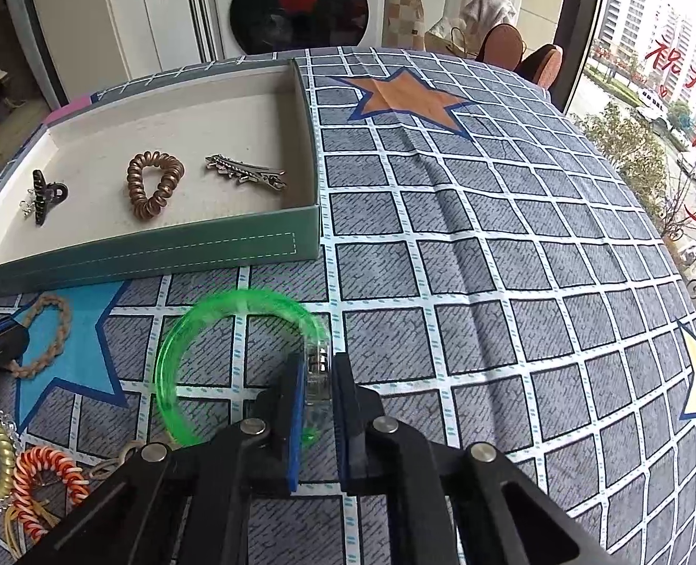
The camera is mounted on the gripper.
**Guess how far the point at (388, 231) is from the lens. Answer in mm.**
about 171 millimeters

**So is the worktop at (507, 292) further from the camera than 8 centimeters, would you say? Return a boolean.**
true

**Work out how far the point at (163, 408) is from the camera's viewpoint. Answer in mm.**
about 108 millimeters

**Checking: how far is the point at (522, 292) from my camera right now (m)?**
about 0.155 meters

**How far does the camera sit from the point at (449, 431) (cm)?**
about 11.6 centimeters

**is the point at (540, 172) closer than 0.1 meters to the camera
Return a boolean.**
false

